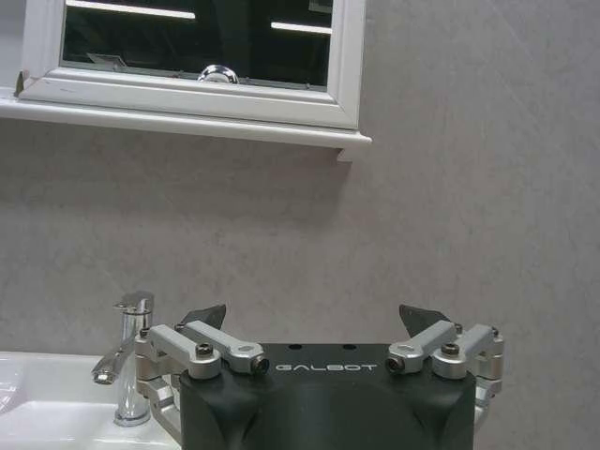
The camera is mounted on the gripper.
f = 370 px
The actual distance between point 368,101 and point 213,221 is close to 34.8 cm.
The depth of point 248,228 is 63.5 cm.
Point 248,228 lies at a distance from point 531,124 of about 55.1 cm.
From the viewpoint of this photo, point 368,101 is 65.2 cm away.
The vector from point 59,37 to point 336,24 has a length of 39.8 cm.
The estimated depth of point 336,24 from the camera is 53.9 cm.
